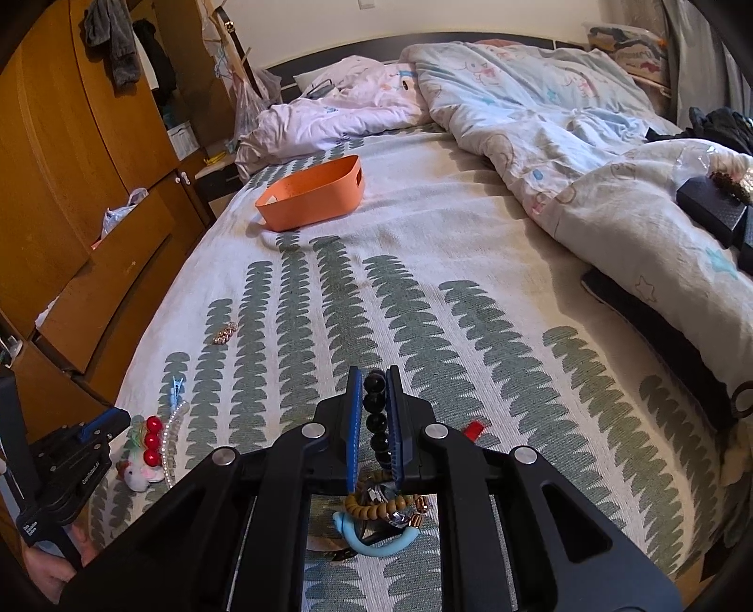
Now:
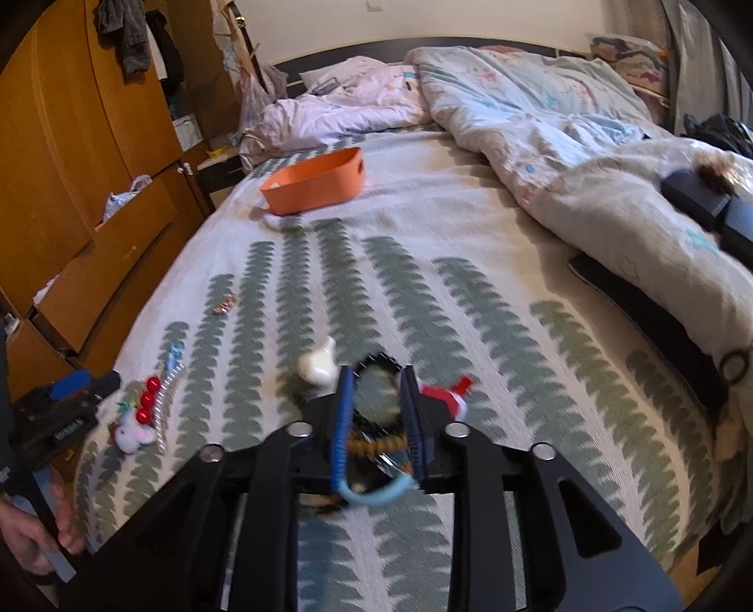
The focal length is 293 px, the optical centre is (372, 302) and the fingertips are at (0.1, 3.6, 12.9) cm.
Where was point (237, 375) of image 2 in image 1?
[240, 413]
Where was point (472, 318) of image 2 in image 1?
[481, 352]
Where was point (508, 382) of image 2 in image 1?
[519, 423]
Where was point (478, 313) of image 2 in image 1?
[488, 346]
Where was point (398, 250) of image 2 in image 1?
[402, 274]
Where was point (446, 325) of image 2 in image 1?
[455, 362]
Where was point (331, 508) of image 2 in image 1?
[342, 554]
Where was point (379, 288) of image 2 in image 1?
[383, 320]
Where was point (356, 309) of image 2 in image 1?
[360, 344]
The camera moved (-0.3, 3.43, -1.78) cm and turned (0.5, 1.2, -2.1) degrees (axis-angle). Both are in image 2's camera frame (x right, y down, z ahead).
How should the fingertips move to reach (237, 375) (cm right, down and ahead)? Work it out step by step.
In image 1: (240, 413)
Lens distortion: too large to triangulate
Depth by eye: about 27.7 cm
Right of the camera: about -14.1 cm
Down from the camera: about 7.7 cm
Offset = (right, down, depth) - fingertips = (-14.1, 7.7, 27.7) - (0.1, 3.6, 12.9) = (-14.2, 4.1, 14.8) cm
If I closed now, would that point be between the fingertips? no
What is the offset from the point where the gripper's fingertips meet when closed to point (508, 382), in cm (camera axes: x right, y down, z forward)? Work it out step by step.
In image 1: (519, 423)
Lens distortion: too large to triangulate
Depth by eye: about 20.6 cm
Right of the camera: about 10.7 cm
Down from the camera: about 6.3 cm
Offset = (right, down, depth) - fingertips = (10.7, 6.3, 20.6) - (0.1, 3.6, 12.9) = (10.6, 2.7, 7.7) cm
If I closed now, would that point be between the fingertips? no
